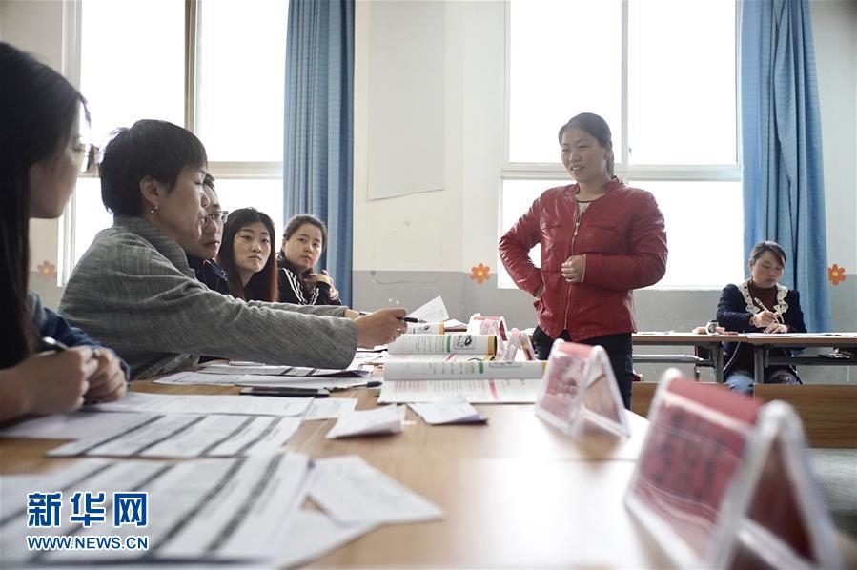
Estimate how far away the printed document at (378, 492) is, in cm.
51.7
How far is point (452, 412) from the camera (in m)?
0.877
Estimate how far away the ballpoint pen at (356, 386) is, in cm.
116.2
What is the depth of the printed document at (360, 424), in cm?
78.4
